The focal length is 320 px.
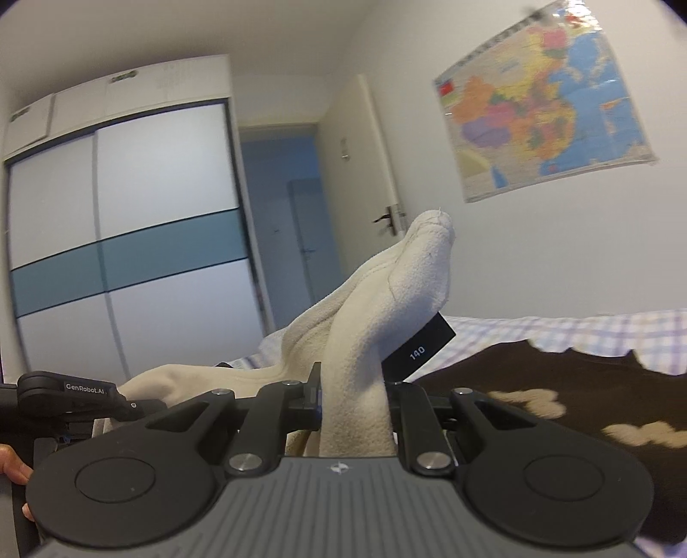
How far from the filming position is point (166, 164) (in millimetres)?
1579

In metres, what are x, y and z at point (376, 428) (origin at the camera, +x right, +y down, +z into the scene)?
(0.011, 0.039, 0.085)

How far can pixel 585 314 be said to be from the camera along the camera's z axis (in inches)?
39.79

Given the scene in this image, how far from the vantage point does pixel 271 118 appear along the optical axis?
228.6 cm

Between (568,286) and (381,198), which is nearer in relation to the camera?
(568,286)

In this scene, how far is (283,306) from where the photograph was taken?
3.631 metres

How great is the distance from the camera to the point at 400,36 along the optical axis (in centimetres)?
148.4

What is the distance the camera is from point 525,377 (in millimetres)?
325

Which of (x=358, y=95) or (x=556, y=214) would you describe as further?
(x=358, y=95)

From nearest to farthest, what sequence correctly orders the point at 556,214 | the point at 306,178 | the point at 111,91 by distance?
the point at 556,214, the point at 111,91, the point at 306,178

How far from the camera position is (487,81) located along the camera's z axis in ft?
3.701

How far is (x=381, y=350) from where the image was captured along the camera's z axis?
0.334 feet

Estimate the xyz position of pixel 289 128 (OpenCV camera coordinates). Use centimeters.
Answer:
(-41.7, -138.9, 244.8)

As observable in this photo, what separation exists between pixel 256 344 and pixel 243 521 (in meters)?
1.809

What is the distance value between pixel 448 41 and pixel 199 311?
2.001m

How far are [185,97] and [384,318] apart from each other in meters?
2.169

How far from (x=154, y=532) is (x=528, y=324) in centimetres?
63.0

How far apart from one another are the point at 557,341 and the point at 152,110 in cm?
222.4

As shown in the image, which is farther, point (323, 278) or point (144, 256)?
point (323, 278)

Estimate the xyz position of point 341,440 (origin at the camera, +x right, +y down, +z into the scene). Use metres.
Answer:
(0.001, 0.043, 0.086)

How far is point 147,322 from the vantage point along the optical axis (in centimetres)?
154.7

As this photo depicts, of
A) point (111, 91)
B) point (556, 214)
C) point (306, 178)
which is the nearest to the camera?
point (556, 214)

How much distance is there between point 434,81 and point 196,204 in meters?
1.505
